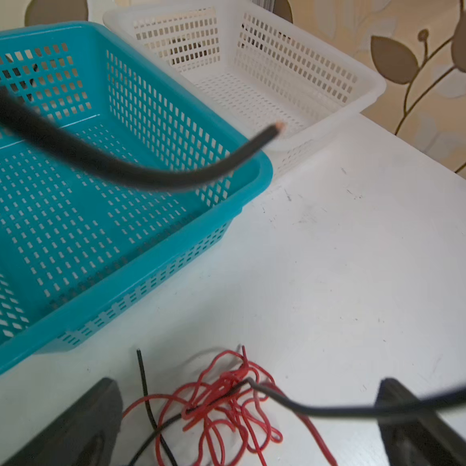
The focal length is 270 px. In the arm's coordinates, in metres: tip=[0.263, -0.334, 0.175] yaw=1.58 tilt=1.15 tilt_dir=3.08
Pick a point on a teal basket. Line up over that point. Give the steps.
Teal basket: pixel (13, 250)
Where the gripper would land: (218, 437)
Error right in the image ≈ -0.224 m
Error up in the image ≈ 0.147 m
Image right, in the arm's axes = (cos(yaw), sin(yaw)) = (cos(1.58), sin(1.58)) = (-0.009, 1.000)
Image up, in the arm's axes = (-sin(yaw), cos(yaw)) = (-1.000, -0.009)
Move = error right * image right + error up * image up = -0.224 * (-0.009, 1.000) + 0.147 * (-1.000, -0.009) = (-0.145, -0.225) m
Goal = tip + move = (0.263, -0.334) + (-0.145, -0.225) = (0.118, -0.559) m
Length of the move = sqrt((-0.145)^2 + (-0.225)^2) = 0.268 m
Lined up before moving (within 0.02 m)? 0.268 >= 0.02, so no
